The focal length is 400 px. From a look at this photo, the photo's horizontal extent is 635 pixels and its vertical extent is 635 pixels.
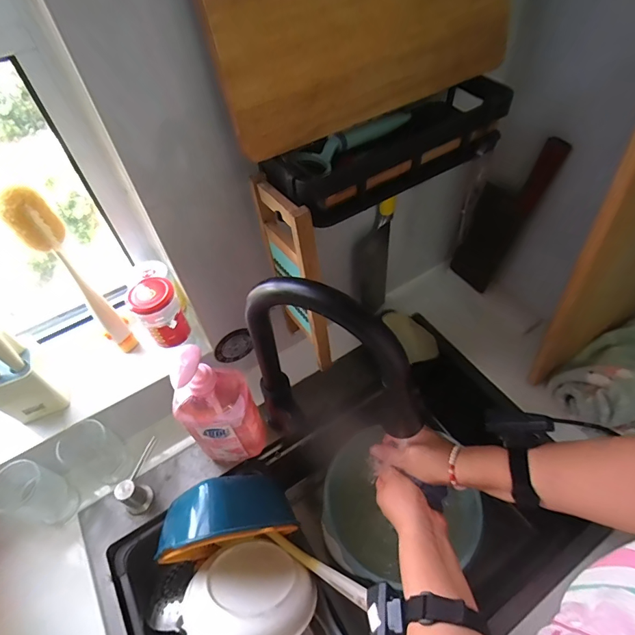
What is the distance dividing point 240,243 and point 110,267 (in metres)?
0.253

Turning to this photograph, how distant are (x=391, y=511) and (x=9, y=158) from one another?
2.454 ft

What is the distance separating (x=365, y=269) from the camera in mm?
742

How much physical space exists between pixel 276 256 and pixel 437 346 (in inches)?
15.78

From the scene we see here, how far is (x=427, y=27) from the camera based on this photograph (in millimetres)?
416

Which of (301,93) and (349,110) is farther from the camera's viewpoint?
(349,110)

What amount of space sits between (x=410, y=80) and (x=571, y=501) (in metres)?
0.484

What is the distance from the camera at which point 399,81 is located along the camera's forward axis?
0.435 m

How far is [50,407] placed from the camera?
1.940 feet

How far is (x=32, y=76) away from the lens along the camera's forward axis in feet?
1.396

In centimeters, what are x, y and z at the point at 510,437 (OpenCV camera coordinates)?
(22.6, 14.1, 46.9)

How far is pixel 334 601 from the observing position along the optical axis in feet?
1.785

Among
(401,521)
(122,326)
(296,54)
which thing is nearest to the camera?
(296,54)

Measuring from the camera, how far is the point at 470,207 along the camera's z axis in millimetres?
531

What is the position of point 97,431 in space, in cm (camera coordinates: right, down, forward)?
(-32.9, 17.1, 59.9)

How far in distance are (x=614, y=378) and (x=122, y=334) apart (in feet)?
2.502

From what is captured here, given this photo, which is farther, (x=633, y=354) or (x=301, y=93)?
(x=633, y=354)

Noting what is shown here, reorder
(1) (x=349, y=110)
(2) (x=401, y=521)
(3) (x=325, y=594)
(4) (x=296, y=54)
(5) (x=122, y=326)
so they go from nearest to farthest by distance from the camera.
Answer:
(4) (x=296, y=54)
(1) (x=349, y=110)
(2) (x=401, y=521)
(3) (x=325, y=594)
(5) (x=122, y=326)

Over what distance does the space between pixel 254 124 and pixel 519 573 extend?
0.754m

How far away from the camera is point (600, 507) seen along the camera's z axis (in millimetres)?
400

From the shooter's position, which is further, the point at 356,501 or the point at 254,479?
the point at 356,501

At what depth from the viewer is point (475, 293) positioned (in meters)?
0.816

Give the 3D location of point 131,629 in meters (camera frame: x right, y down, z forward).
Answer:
(-0.248, 0.416, 0.533)
